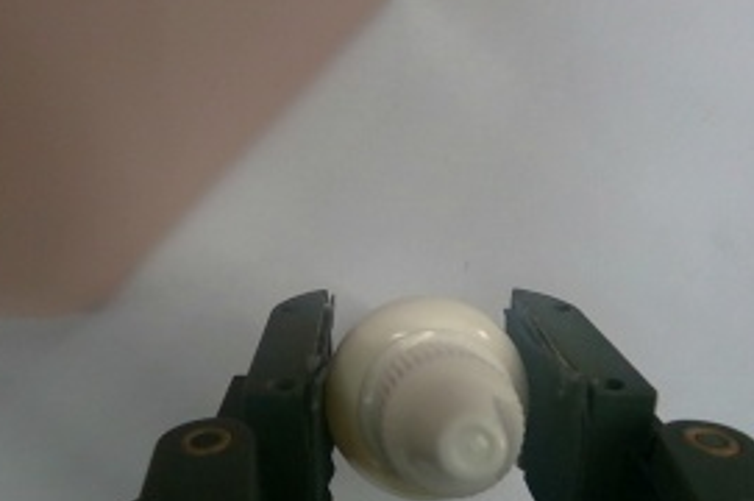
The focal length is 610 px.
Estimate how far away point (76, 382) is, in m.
0.159
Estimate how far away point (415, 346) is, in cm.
7.8
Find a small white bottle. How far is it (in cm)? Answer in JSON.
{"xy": [424, 388], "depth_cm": 7.3}
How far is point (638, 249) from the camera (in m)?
0.173
